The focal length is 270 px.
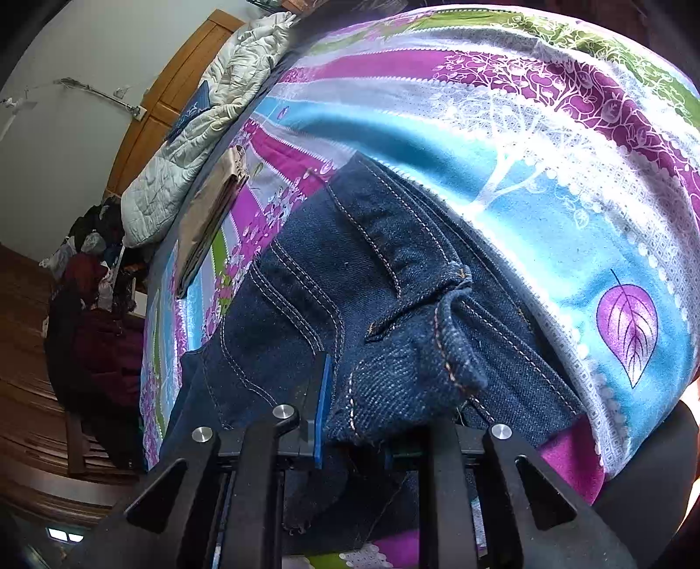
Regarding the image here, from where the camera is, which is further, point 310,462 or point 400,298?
point 400,298

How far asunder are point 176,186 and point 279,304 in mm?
1255

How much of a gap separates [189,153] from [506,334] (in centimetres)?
136.9

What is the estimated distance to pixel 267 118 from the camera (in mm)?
566

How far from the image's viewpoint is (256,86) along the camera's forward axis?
33.74 inches

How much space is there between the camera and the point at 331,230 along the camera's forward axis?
0.603 feet

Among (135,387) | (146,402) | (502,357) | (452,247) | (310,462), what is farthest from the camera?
(135,387)

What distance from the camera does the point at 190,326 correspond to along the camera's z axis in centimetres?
47.3

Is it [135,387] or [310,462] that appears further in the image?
[135,387]

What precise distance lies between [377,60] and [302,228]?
0.327 meters

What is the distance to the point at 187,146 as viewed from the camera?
0.976 m

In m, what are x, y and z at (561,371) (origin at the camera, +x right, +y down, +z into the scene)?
(0.105, 0.040, 0.097)

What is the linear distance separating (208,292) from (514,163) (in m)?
0.487

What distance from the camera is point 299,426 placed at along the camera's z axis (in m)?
0.074

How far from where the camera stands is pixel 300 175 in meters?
0.332

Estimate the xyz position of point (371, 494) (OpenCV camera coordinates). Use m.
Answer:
(0.015, 0.127, 0.134)

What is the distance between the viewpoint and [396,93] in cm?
24.5

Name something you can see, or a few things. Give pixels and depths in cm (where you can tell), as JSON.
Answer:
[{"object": "pale quilt", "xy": [197, 153], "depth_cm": 98.2}, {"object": "folded tan garment", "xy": [210, 219], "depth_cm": 49.6}, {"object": "wooden headboard", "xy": [175, 88]}]
